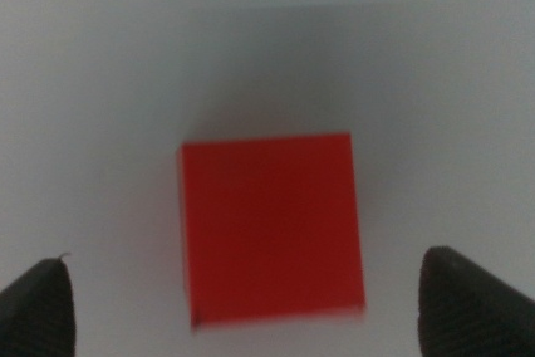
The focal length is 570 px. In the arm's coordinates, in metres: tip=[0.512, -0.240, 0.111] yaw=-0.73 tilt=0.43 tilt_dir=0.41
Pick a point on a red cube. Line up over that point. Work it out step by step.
Red cube: at (269, 230)
Where the gripper would land: (214, 260)
Error right in the picture ≈ 0.015 m
Error up in the picture ≈ 0.008 m
Picture right, in the arm's axes = (cos(yaw), sin(yaw)) = (cos(-0.73), sin(-0.73)) = (0.745, -0.667)
Picture up, in the arm's axes = (-sin(yaw), cos(yaw)) = (0.667, 0.745)
Move = error right × picture right + error up × picture up = 0.015 × (0.745, -0.667) + 0.008 × (0.667, 0.745) = (0.017, -0.004) m
Goal = tip + move = (0.512, -0.240) + (0.017, -0.004) = (0.529, -0.244) m
Distance to move = √(0.017² + (-0.004)²) = 0.017 m
Lined up before the move (within 0.02 m)? 0.017 < 0.02, so yes
